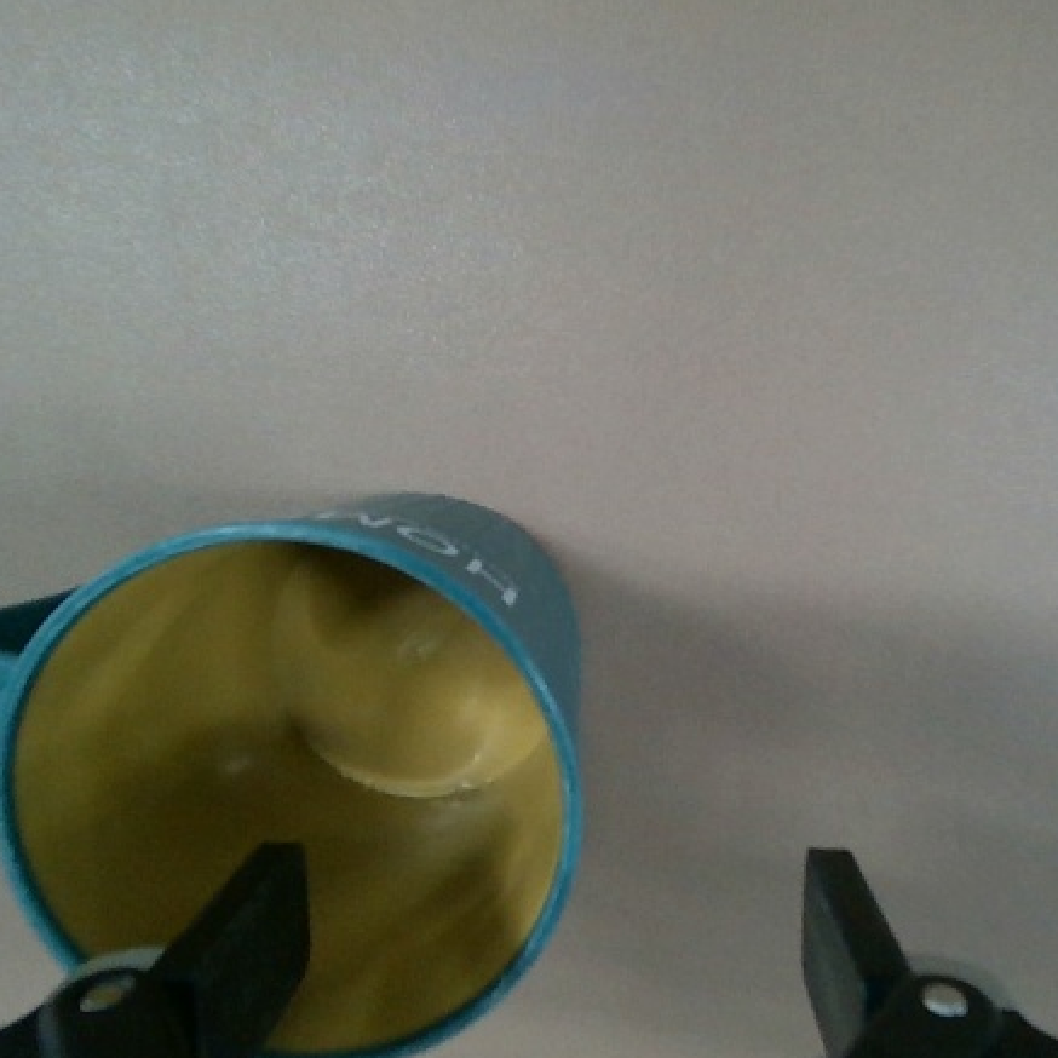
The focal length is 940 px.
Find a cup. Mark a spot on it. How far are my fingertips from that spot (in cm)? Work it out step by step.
Where the fingertips would meet: at (564, 877), depth: about 16.4 cm
Cup: at (342, 679), depth: about 22.8 cm
Ahead = object depth - fingertip depth = 22.8 - 16.4 = 6.4 cm
Right of the fingertips: about -5.8 cm
Down from the fingertips: about -2.5 cm
Straight-line distance = sqrt(ahead^2 + right^2 + down^2) = sqrt(6.4^2 + (-5.8)^2 + (-2.5)^2) = 9.0 cm
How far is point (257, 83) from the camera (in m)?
0.211
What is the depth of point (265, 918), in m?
0.135
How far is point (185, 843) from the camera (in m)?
0.168
